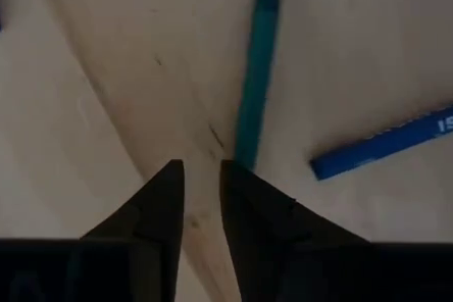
Query: Does the gripper lie to the left of the teal crayon at (x=256, y=68)?
Result: yes
Query: which way from the blue crayon at (x=410, y=134) are the jaws in the image, right or left?
Result: left
Query: If the goal is to widen the gap to the blue crayon at (x=410, y=134), should the gripper travel up or down in the image?
Result: down
Query: In the camera image, is the blue crayon at (x=410, y=134) up or down from the teal crayon at (x=256, y=68)?
Result: down
